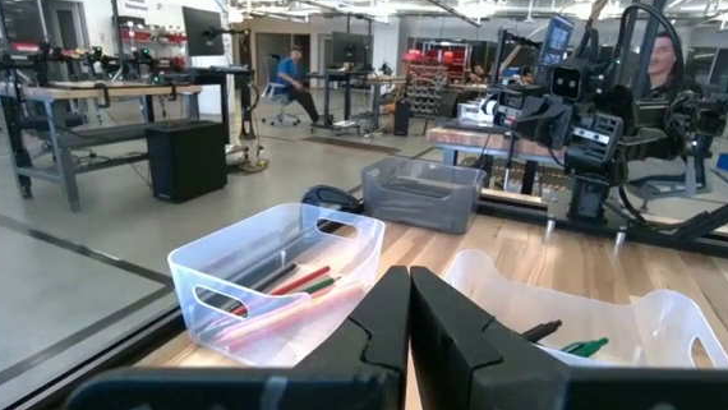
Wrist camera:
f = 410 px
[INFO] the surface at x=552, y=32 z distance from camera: 2.82m
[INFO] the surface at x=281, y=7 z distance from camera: 5.14m
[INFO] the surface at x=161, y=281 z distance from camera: 2.15m
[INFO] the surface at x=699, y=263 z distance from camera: 0.59m
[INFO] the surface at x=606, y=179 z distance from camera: 0.65m
